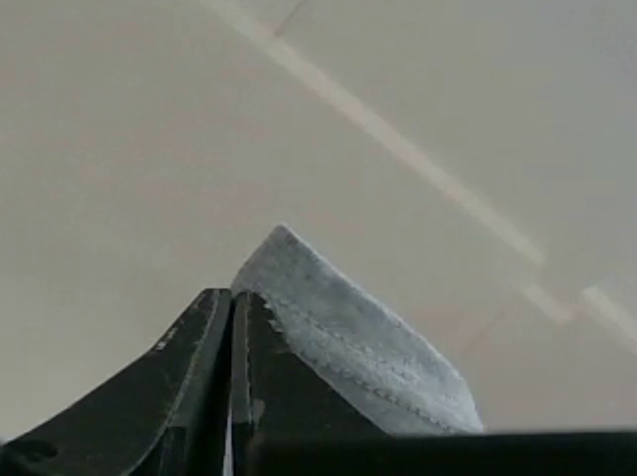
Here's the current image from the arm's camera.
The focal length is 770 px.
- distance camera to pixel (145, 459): 7.0 centimetres
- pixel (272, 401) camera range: 8.9 centimetres
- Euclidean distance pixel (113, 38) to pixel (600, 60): 53.4 centimetres
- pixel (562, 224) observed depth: 98.6 centimetres
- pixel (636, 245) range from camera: 107.9 centimetres
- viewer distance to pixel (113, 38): 60.1 centimetres
